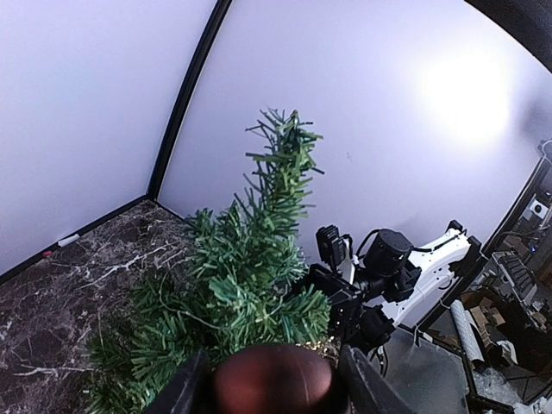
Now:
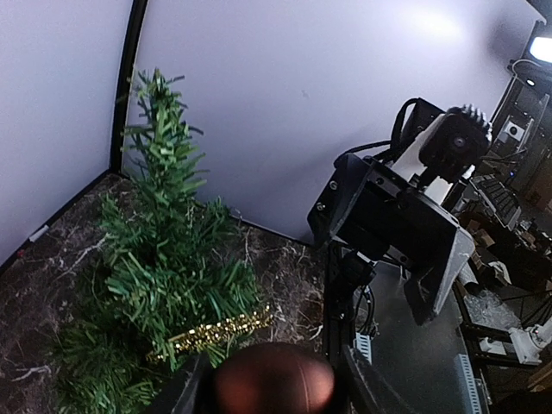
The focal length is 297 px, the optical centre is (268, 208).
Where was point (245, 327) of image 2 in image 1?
hidden
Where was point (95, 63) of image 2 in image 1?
[155, 90]
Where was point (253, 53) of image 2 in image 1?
[306, 109]
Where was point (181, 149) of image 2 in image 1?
[301, 184]
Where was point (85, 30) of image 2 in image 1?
[153, 56]
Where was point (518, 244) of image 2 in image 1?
[529, 324]
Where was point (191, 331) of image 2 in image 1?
hidden
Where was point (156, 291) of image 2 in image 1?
[250, 305]
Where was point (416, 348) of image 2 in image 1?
[421, 413]
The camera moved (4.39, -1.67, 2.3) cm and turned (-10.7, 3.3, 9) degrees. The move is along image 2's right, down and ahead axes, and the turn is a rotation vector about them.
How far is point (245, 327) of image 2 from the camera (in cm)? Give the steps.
Same point in image 1: hidden, so can't triangulate
Depth by eye ~ 18.2 cm
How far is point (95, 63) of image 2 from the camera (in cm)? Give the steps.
Same point in image 1: (155, 90)
Lens distortion: too large to triangulate
Depth by eye ~ 58.8 cm
